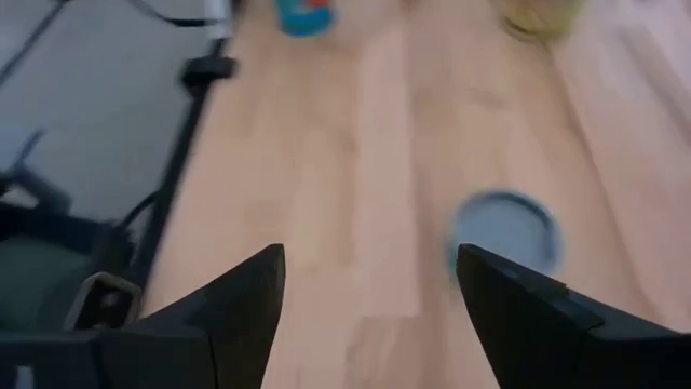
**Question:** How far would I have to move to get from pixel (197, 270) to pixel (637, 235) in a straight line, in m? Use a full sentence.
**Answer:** distance from pixel (197, 270) to pixel (637, 235) is roughly 0.308 m

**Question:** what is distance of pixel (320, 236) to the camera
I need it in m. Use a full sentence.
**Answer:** The camera is separated from pixel (320, 236) by 0.260 m.

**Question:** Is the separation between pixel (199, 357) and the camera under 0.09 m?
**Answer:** yes

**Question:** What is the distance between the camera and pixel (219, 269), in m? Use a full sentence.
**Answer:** As far as I can tell, pixel (219, 269) is 0.254 m from the camera.

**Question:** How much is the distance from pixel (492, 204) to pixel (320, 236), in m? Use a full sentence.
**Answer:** The distance from pixel (492, 204) to pixel (320, 236) is 0.129 m.

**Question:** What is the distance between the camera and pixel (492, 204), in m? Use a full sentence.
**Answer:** The distance from the camera to pixel (492, 204) is 0.258 m.

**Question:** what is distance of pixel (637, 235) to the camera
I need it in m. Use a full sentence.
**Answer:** The z-distance from the camera to pixel (637, 235) is 0.236 m.

